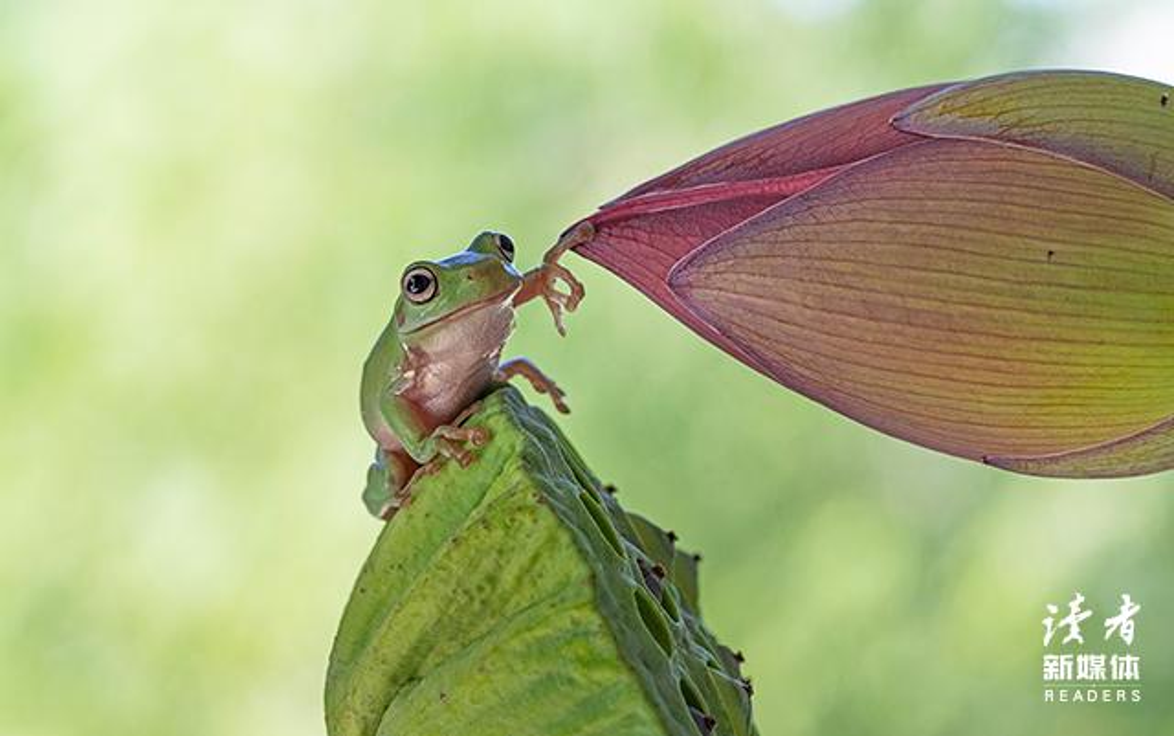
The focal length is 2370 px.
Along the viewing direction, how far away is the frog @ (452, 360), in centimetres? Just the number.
33.8
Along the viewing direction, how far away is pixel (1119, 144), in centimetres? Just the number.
29.0
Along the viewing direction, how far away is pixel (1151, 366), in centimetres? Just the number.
28.6
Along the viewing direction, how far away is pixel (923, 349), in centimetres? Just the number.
29.0
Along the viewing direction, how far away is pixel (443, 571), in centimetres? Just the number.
29.8
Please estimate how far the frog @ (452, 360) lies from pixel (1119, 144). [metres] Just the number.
0.100
